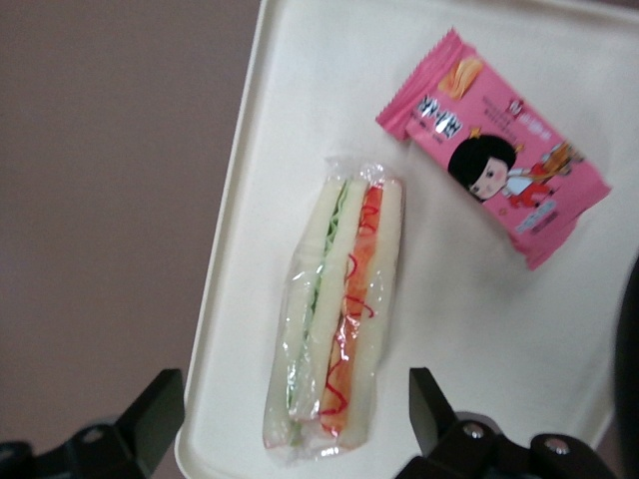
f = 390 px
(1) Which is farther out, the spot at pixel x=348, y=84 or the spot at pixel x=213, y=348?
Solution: the spot at pixel x=213, y=348
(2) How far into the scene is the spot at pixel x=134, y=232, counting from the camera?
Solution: 278 mm
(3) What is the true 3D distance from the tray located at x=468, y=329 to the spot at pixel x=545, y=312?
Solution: 46 mm
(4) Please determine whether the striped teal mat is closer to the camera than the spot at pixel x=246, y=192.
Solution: I can't spot any striped teal mat.
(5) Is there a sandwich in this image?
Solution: yes
